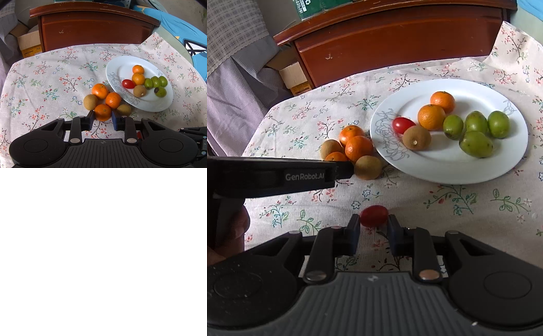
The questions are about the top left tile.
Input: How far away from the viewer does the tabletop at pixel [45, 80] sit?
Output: The camera is 8.0 in from the tabletop at pixel [45, 80].
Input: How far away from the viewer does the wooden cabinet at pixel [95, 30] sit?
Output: The camera is 11.0 in from the wooden cabinet at pixel [95, 30].
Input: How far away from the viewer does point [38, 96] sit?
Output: The camera is 6.8 in from point [38, 96].
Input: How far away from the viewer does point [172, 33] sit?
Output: The camera is 10.6 in from point [172, 33].
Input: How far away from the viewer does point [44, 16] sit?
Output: The camera is 6.9 in from point [44, 16].
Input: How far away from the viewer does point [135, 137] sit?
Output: The camera is 2.5 in from point [135, 137].
